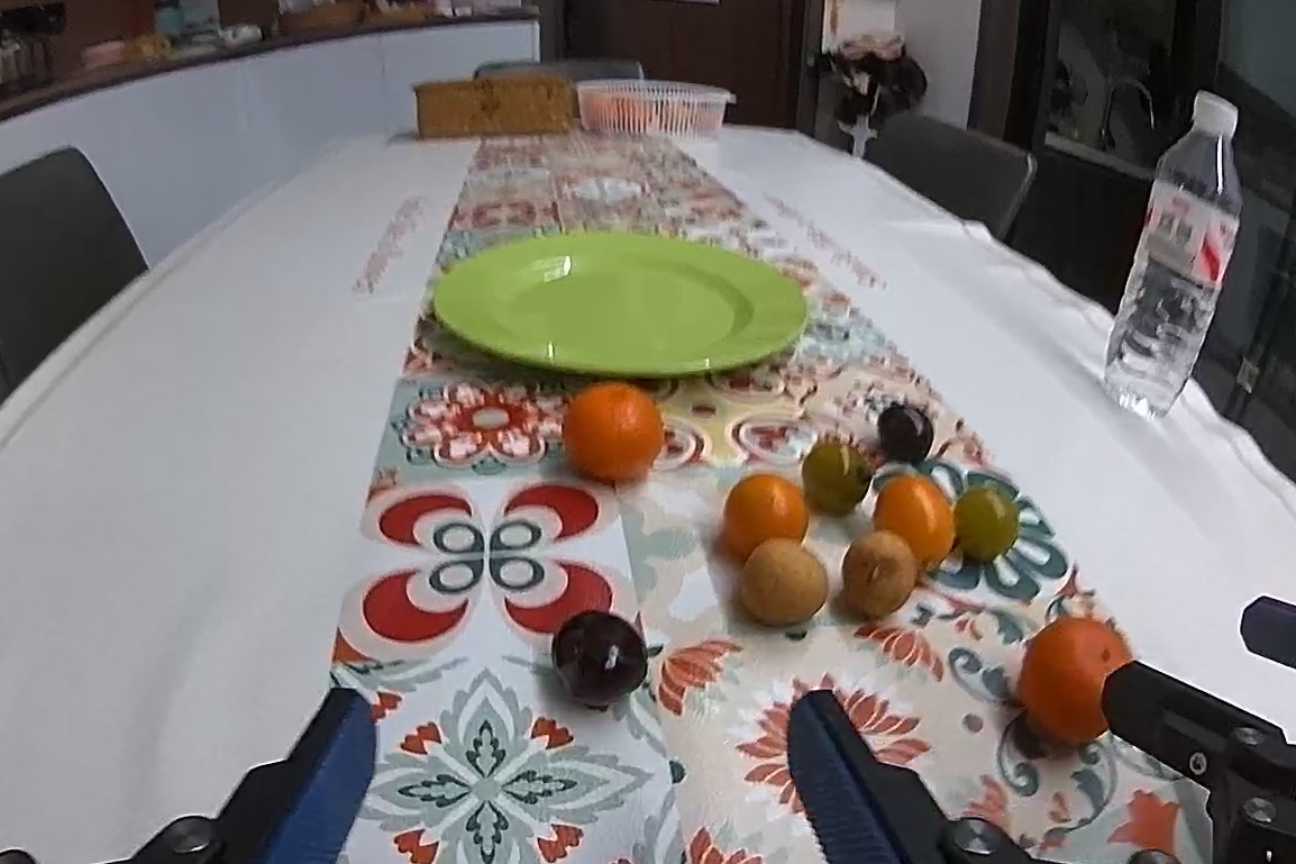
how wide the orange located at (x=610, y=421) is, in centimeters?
The true width of the orange located at (x=610, y=421) is 3.9 centimeters.
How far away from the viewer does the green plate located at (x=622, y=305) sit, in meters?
The green plate located at (x=622, y=305) has a depth from the camera of 0.404 meters.
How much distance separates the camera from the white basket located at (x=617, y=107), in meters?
Seen from the camera, the white basket located at (x=617, y=107) lies at a depth of 0.961 meters.
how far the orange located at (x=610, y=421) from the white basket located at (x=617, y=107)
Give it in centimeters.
Taking depth into account, the orange located at (x=610, y=421) and the white basket located at (x=617, y=107) are 93.6 centimeters apart.
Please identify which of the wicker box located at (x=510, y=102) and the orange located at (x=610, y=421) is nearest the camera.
For the wicker box located at (x=510, y=102) versus the orange located at (x=610, y=421), closer to the camera is the orange.
